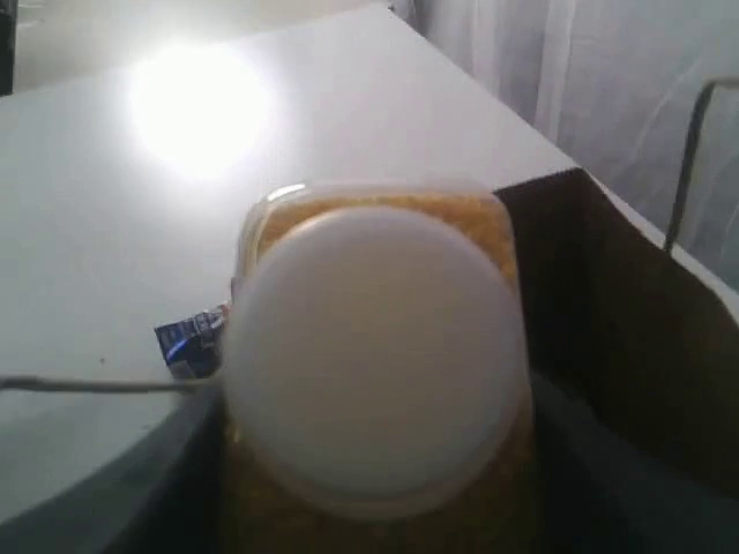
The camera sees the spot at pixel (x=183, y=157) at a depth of 75.4 cm.
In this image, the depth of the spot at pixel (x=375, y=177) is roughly 69.7 cm.
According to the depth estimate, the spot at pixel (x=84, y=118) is 83.3 cm from the camera.
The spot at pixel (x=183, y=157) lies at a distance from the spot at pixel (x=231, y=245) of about 19.5 cm.
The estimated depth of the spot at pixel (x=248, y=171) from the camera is 72.4 cm.
